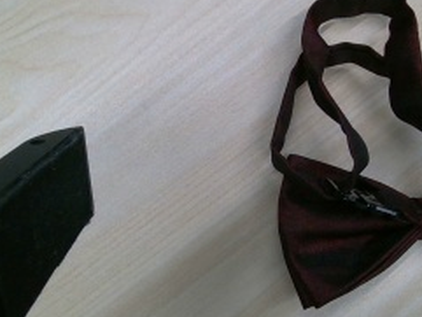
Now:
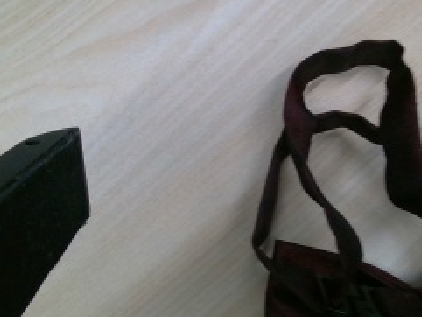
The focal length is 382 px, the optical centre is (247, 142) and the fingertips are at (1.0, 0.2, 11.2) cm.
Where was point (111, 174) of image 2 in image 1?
[138, 92]
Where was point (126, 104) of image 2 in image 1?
[156, 33]
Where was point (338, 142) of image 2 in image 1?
[346, 76]
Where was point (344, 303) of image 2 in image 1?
[352, 193]
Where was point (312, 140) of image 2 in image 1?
[324, 72]
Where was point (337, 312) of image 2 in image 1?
[347, 197]
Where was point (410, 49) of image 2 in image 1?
[411, 0]
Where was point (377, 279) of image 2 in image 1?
[379, 188]
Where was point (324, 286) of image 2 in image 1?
[334, 182]
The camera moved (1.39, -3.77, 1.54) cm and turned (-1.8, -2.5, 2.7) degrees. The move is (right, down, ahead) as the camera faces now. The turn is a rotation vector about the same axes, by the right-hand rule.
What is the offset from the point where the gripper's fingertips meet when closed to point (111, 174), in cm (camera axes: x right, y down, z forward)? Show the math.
Match in image 1: (138, 92)
Lens distortion: small
Corrected for the turn = (138, 92) rotated by (1.8, 2.5, -2.7) degrees = (153, 85)
Shift in y = 85 - 174 = -89 px
Pixels from centre = 85 - 142 = -57 px
Depth = (focal length · move down - pixels from centre · move ahead) / shift = (382 · (-3.77) - (-57) · 1.54) / (-89) = (-1440.14 - (-87.78)) / (-89) = -1352.36 / (-89) = 15.2 cm
Right of the camera = (x - centre x) · depth / focal length = (111 - 247) · 15.2 / 382 = -5.4 cm
Down from the camera = (y - centre y) · depth / focal length = (174 - 142) · 15.2 / 382 = 1.3 cm
Offset = (right, down, depth) - fingertips = (-5.4, 1.3, 15.2) - (1.0, 0.2, 11.2) = (-6.4, 1.1, 4.0) cm
Would closing now pinch that exact spot? no
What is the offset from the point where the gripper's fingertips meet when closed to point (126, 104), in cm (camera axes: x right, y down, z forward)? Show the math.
Match in image 1: (156, 33)
Lens distortion: small
Corrected for the turn = (156, 33) rotated by (1.8, 2.5, -2.7) degrees = (167, 25)
Shift in y = 25 - 104 = -79 px
Pixels from centre = 25 - 142 = -117 px
Depth = (focal length · move down - pixels from centre · move ahead) / shift = (382 · (-3.77) - (-117) · 1.54) / (-79) = (-1440.14 - (-180.18)) / (-79) = -1259.96 / (-79) = 15.9 cm
Right of the camera = (x - centre x) · depth / focal length = (126 - 247) · 15.9 / 382 = -5.0 cm
Down from the camera = (y - centre y) · depth / focal length = (104 - 142) · 15.9 / 382 = -1.6 cm
Offset = (right, down, depth) - fingertips = (-5.0, -1.6, 15.9) - (1.0, 0.2, 11.2) = (-6.0, -1.8, 4.7) cm
Would closing now pinch that exact spot? no
